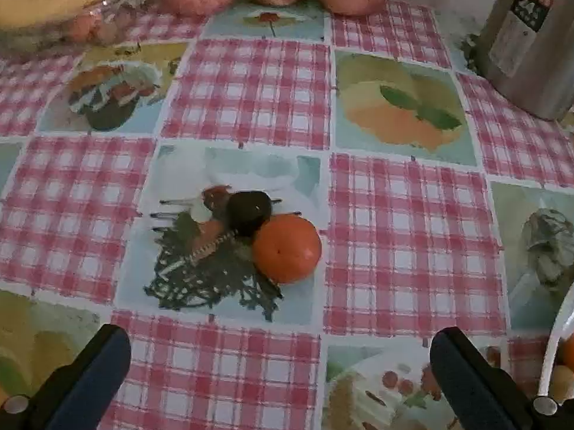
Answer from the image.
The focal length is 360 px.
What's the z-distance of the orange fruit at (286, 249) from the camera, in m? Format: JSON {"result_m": 0.185}
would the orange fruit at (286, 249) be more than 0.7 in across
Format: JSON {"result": true}
